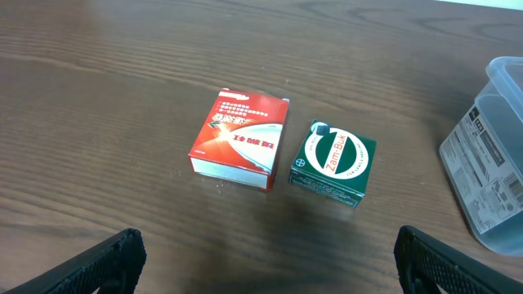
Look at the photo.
1. Hey, quick one: is the container at (482, 147) or the dark green ointment box at (333, 160) farther from the gripper's fingertips?
The container.
2. The container at (482, 147) is the destination. Which way should the red box at (234, 147) be pushed: left or right?
Right.
